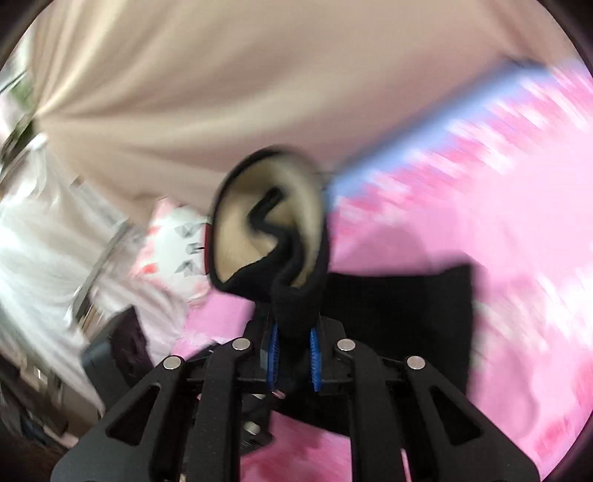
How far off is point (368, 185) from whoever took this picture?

Approximately 34.0 cm

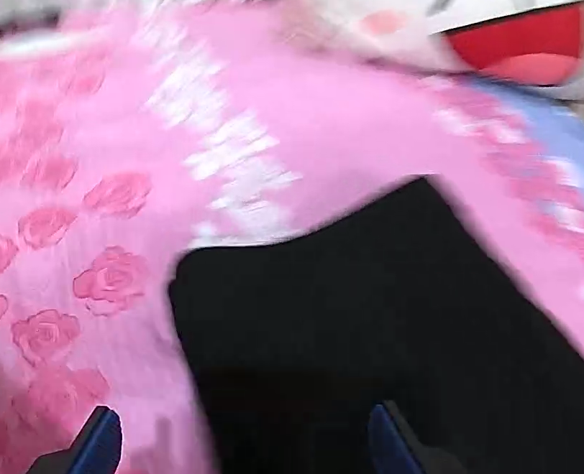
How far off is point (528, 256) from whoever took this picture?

Approximately 26.6 cm

